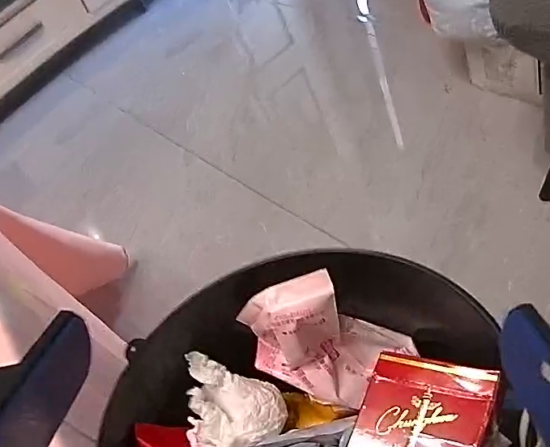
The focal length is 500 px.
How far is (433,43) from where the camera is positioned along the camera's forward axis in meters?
1.075

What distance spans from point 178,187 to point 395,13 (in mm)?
733

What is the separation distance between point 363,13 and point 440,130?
0.567 m

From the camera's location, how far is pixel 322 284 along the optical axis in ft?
0.863

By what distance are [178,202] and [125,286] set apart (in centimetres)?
21.5

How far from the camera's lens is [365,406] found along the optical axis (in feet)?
0.656

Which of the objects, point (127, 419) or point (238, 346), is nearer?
point (127, 419)

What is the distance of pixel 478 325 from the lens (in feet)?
0.738

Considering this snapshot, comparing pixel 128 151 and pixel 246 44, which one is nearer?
pixel 128 151

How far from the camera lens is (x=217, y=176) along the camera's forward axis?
104.0 centimetres

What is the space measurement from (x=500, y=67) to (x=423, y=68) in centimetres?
22.3

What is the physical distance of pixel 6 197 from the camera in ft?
4.351

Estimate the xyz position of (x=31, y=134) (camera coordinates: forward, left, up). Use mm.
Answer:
(1541, 835, 286)

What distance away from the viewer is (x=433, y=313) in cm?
26.3

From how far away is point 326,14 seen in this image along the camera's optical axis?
1.347m

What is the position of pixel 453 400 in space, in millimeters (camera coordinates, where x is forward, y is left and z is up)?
(182, -70, -72)

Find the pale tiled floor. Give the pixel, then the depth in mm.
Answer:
(275,100), 1148 mm

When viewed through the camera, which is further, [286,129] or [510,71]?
[286,129]
